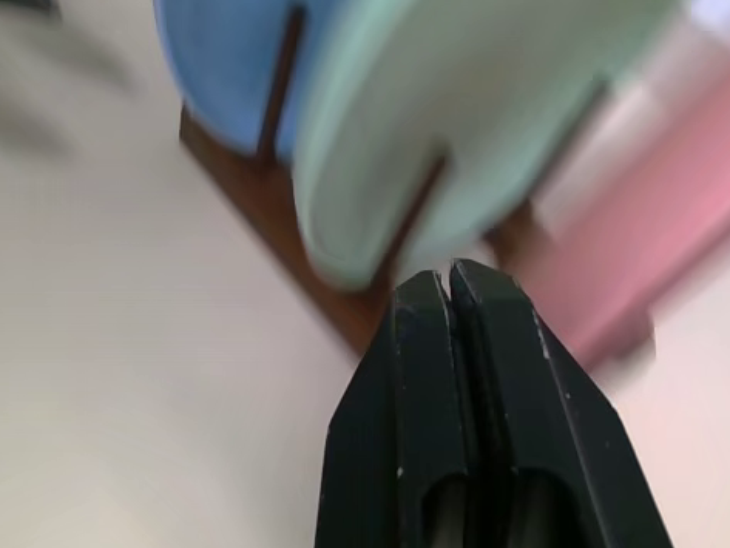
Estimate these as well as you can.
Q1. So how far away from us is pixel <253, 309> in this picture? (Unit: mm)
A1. Somewhere near 243 mm.

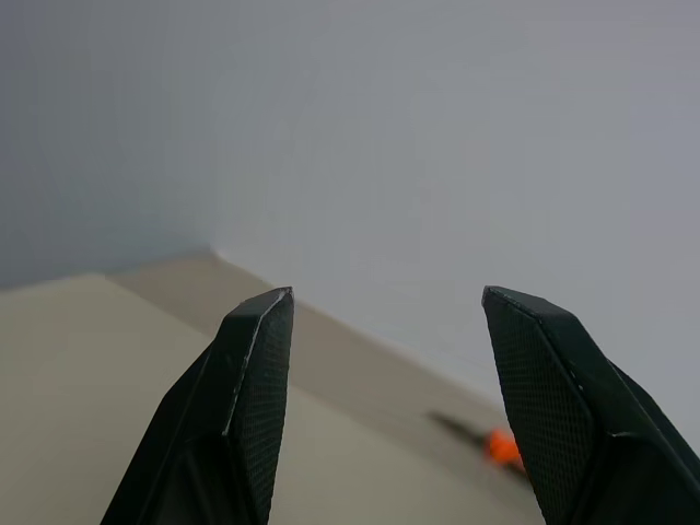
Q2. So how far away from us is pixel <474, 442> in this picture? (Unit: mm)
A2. Somewhere near 465 mm.

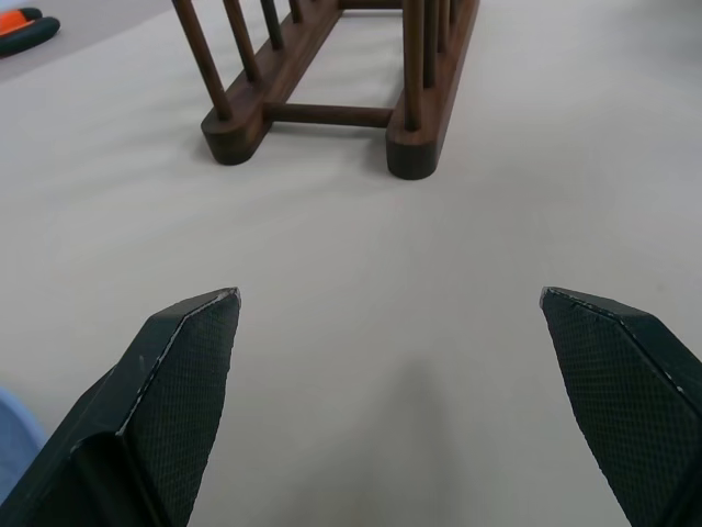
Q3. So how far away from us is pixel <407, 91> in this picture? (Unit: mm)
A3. Somewhere near 183 mm.

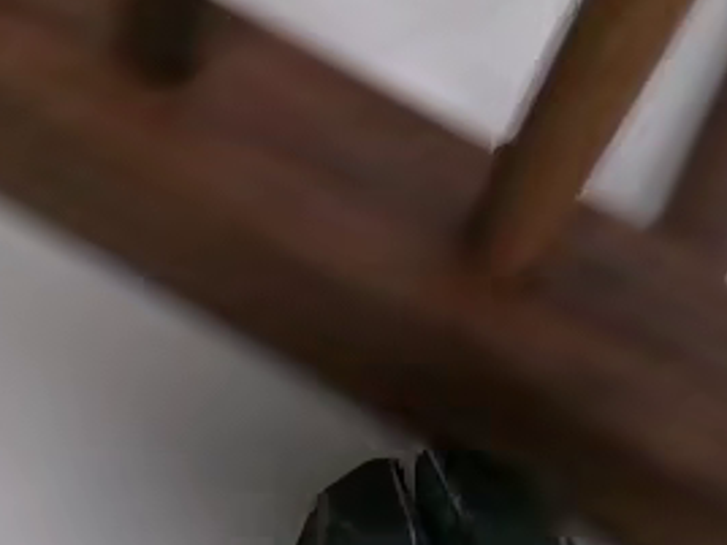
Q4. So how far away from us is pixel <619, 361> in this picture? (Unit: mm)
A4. Somewhere near 95 mm.

